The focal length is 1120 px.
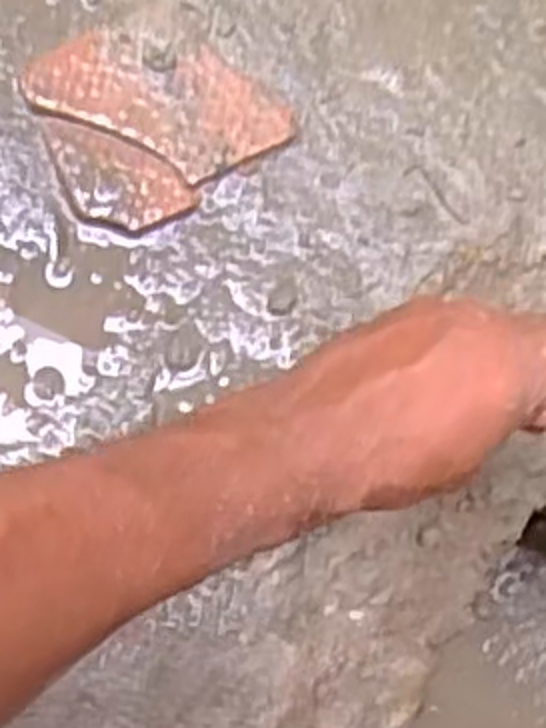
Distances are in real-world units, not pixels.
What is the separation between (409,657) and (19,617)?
1.005 ft

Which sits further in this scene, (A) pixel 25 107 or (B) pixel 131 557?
(A) pixel 25 107

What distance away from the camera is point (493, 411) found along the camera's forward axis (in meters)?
0.408

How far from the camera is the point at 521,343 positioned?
421mm

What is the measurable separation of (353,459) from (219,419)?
5.0cm

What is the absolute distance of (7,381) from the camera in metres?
0.532

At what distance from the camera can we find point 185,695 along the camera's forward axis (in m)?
0.514

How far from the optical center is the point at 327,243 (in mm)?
567

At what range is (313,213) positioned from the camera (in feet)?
1.866

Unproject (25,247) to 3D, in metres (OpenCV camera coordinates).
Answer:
(-0.121, -0.056, 0.545)

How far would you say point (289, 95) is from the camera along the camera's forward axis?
576 millimetres

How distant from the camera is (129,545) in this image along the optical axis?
343 millimetres

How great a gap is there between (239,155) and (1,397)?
0.550 ft

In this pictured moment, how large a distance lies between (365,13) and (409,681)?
34.1 cm

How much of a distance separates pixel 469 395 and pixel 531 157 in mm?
225

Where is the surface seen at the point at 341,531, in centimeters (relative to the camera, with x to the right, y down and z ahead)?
(3.3, 8.2, 54.5)

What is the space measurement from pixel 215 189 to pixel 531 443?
0.683ft

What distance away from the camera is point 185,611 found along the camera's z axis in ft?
1.715

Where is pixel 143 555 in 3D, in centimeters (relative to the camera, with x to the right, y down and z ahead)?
(-4.1, 6.0, 34.6)

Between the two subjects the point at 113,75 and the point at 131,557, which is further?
the point at 113,75

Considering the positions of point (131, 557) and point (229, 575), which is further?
point (229, 575)
